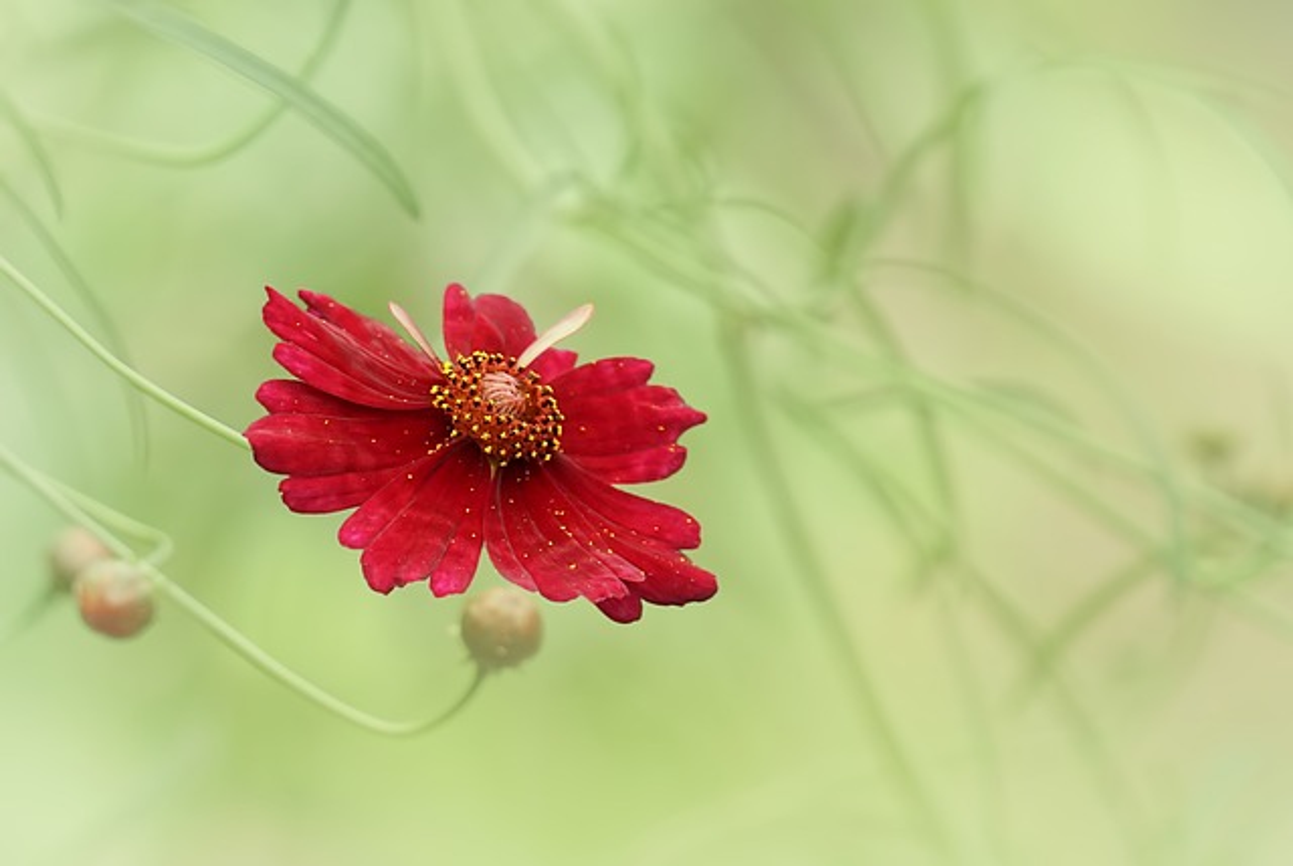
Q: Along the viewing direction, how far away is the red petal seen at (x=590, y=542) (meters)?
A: 0.191 meters
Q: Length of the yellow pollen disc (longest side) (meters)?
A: 0.012 meters
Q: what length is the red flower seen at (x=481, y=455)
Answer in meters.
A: 0.036 meters
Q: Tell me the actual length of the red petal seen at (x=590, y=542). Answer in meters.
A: 0.018 meters
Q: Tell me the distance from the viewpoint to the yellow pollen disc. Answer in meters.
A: 0.200 meters
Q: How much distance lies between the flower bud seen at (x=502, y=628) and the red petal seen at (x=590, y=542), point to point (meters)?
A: 0.013 meters
